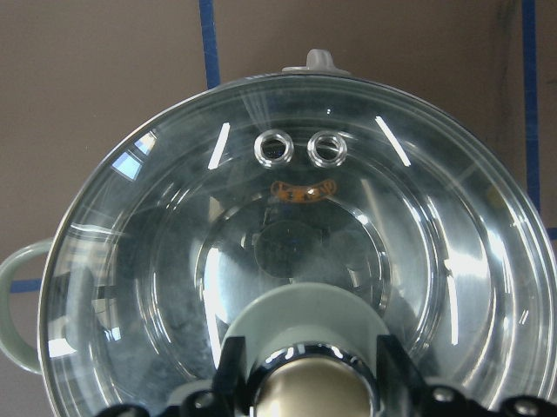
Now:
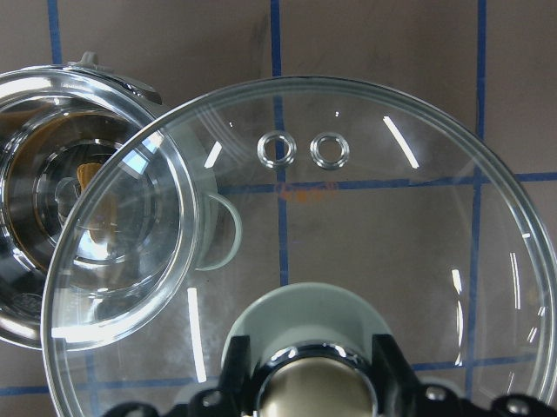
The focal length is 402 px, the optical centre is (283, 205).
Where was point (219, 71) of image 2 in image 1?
[448, 71]
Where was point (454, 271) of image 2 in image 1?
out of view
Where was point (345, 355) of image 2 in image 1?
moved
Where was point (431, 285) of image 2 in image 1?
out of view
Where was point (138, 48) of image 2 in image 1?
[330, 44]
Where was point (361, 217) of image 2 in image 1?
out of view
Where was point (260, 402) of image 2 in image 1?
moved
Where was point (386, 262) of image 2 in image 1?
out of view
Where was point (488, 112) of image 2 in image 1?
out of view
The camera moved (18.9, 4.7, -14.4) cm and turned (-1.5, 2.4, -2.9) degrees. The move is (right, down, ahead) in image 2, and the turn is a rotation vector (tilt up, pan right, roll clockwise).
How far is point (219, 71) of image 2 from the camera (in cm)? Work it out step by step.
Match in image 1: (448, 71)
Lens distortion: small
Without the rotation = (448, 71) rotated by (1.5, -2.4, 2.9) degrees = (437, 70)
Disparity in x = 437 - 219 = 218 px
Pixels from centre = 437 - 283 = 154 px
Depth = (focal length × move right - pixels from centre × move ahead) / disparity = (402 × 18.9 - 154 × (-14.4)) / 218 = (7597.8 - (-2217.6)) / 218 = 9815.4 / 218 = 45.0 cm
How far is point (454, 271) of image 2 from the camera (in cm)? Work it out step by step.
Match in image 1: out of view, so can't triangulate
Depth by eye ≈ 48.7 cm
